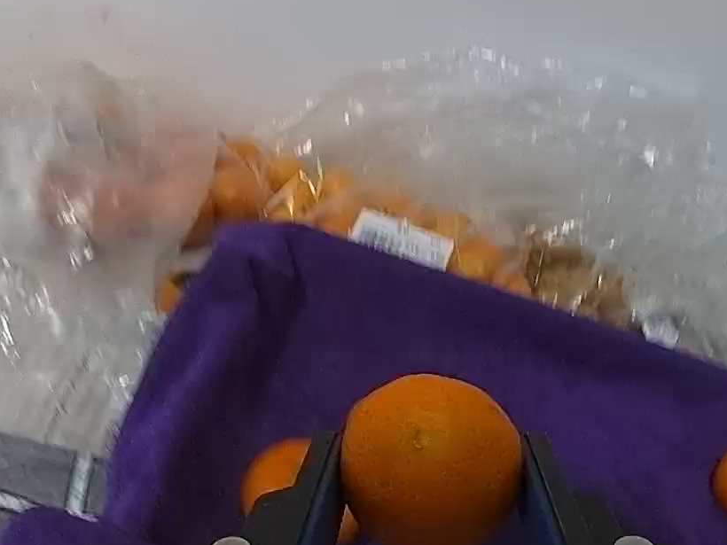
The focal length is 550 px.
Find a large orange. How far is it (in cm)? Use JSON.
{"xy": [431, 454], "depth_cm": 10.0}
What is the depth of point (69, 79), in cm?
21.6
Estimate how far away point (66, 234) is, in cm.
19.9
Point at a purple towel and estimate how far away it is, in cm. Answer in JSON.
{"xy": [293, 322], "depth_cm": 24.9}
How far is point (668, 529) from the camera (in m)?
0.23
